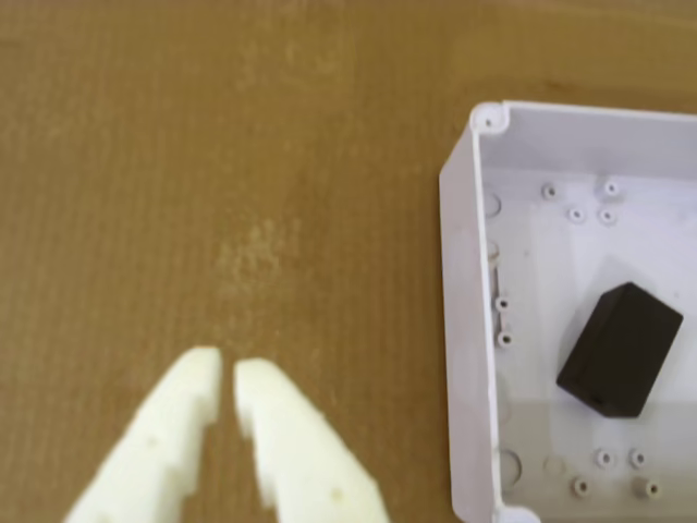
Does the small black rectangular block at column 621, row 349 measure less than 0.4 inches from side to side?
No.
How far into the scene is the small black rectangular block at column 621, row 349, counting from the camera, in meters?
Around 0.245 meters.
